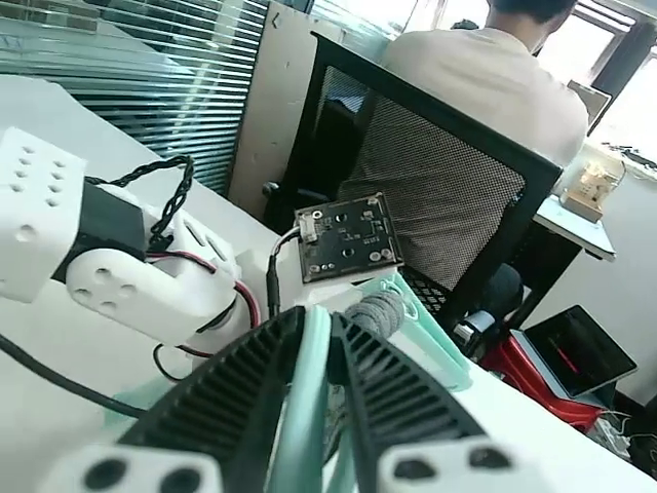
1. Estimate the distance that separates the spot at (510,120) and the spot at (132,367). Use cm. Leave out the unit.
79.9
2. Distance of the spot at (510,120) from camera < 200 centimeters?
Yes.
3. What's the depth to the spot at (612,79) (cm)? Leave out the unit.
195.1
